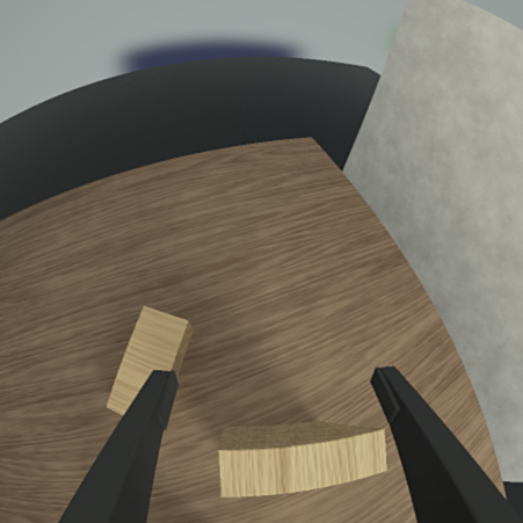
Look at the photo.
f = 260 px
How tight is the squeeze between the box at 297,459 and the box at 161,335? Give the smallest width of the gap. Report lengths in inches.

2.9 in

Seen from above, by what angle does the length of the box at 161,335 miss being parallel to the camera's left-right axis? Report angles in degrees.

77 deg

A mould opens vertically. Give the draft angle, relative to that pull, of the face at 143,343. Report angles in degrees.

90 deg

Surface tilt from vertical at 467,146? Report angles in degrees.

0 deg

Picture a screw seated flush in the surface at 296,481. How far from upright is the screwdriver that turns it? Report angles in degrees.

0 deg

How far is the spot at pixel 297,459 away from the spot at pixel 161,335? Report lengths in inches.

8.0 in

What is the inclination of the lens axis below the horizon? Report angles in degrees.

59 deg

